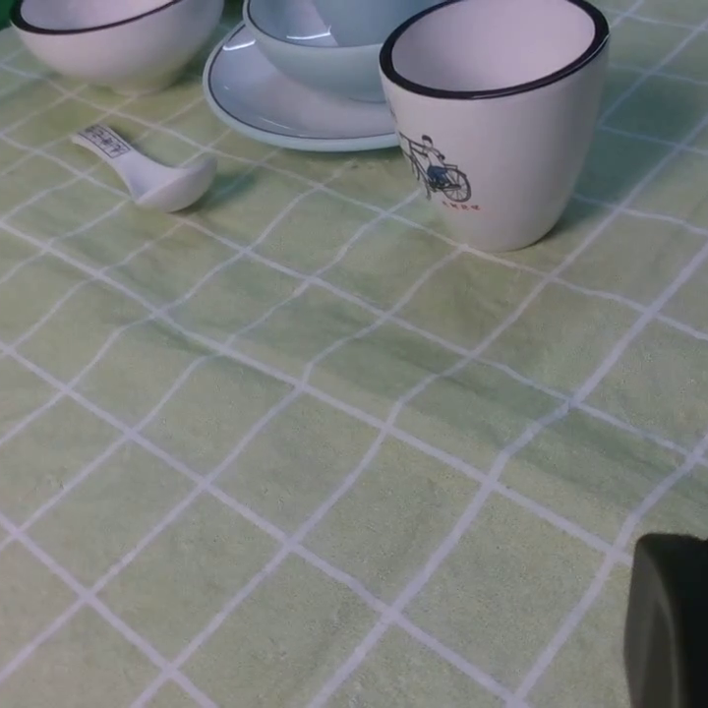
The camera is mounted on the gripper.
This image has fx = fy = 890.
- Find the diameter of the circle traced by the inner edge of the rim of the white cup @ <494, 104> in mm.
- 67 millimeters
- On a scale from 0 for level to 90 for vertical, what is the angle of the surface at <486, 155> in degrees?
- 82 deg
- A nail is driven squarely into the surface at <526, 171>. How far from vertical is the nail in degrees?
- 78 deg
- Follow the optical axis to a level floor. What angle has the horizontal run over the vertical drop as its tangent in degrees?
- 46 deg
